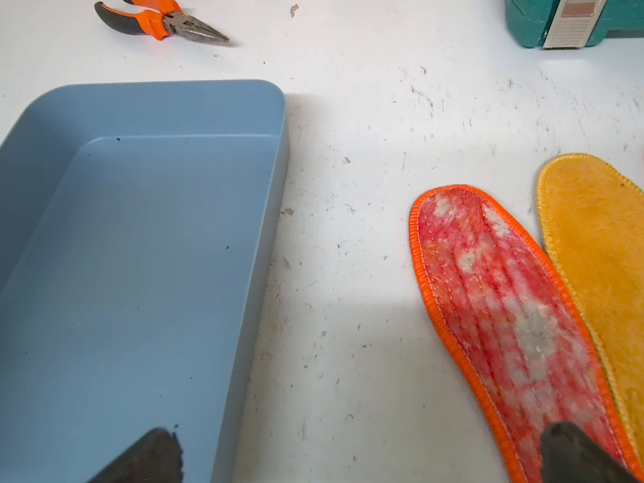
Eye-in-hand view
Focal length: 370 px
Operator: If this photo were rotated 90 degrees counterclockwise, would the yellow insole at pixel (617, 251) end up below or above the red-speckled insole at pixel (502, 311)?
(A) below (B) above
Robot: B
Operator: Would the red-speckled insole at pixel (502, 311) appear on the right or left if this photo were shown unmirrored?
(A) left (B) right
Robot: B
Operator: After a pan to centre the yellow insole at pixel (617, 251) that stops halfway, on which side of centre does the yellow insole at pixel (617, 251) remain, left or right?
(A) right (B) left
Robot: A
